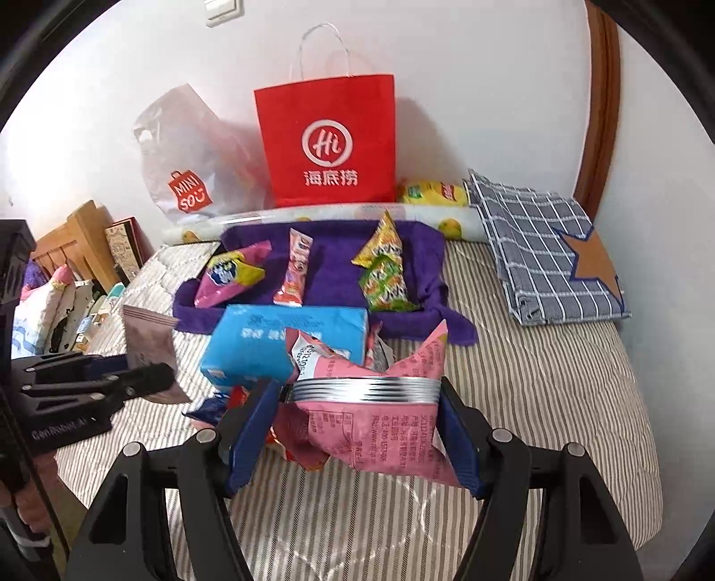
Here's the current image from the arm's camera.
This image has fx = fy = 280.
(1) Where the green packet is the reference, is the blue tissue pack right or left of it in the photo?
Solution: left
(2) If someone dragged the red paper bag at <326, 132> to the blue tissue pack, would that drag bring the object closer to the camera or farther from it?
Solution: closer
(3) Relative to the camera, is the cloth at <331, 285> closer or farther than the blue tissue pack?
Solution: farther
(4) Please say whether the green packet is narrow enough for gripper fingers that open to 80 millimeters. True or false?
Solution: true
